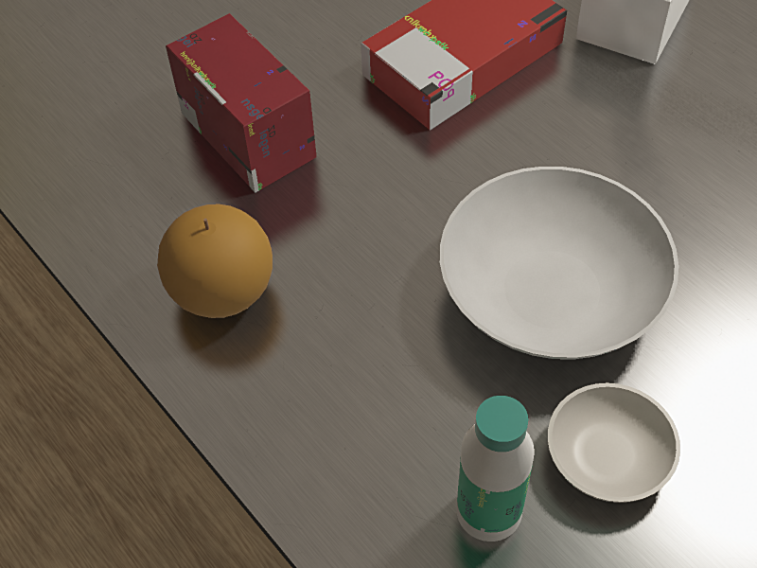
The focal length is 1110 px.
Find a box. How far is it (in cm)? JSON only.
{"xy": [243, 101], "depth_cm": 85.7}
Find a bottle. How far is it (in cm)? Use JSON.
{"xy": [495, 470], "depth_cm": 65.0}
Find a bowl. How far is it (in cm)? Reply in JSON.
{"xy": [614, 442], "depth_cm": 76.4}
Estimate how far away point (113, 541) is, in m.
1.720
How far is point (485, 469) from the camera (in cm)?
65.2
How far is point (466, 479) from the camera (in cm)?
67.7
